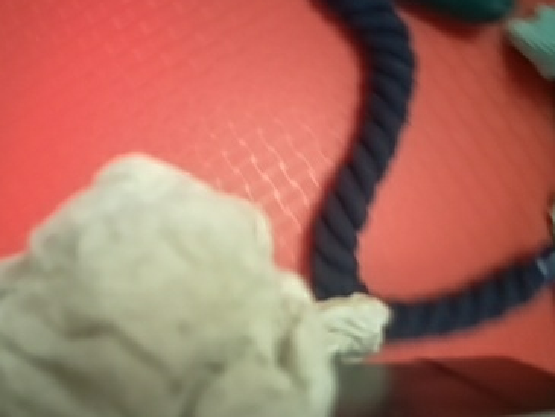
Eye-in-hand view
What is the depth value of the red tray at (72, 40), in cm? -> Roughly 19.6 cm.
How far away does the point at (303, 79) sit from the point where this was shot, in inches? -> Roughly 8.3 in.
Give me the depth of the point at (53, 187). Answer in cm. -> Roughly 19.1 cm.
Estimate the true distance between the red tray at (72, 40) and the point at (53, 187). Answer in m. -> Roughly 0.061 m.
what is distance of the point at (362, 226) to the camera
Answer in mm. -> Roughly 207 mm.
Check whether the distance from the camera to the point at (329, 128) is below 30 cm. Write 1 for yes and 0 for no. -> 1
